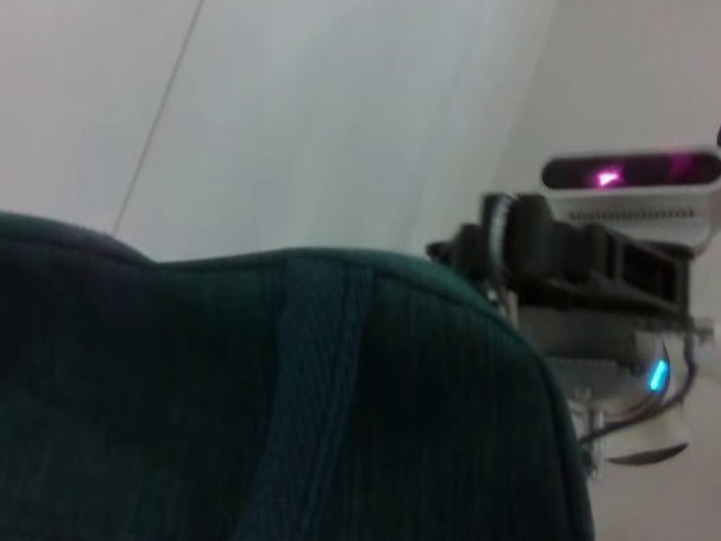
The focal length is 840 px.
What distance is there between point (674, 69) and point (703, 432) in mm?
659

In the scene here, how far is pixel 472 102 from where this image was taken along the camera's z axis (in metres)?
1.347

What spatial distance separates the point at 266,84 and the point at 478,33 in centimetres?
59.7

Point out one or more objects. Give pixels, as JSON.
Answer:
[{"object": "bag", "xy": [231, 415]}]

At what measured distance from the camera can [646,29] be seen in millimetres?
1600

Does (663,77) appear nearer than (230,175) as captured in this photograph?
No

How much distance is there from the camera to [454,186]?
1399 mm

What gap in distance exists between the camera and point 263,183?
2.703 feet

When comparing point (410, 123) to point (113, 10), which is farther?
point (410, 123)

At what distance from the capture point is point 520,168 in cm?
161.3

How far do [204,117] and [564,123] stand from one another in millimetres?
1059

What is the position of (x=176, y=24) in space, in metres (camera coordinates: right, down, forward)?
(-0.140, -0.188, 0.632)

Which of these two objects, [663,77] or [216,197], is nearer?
[216,197]

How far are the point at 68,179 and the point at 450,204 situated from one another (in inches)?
35.78

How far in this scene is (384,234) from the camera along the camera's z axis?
1167 mm

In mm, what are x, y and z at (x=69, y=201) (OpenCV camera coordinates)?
(-207, -49, 590)

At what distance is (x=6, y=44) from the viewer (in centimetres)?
49.8

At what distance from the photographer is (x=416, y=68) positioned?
3.557ft
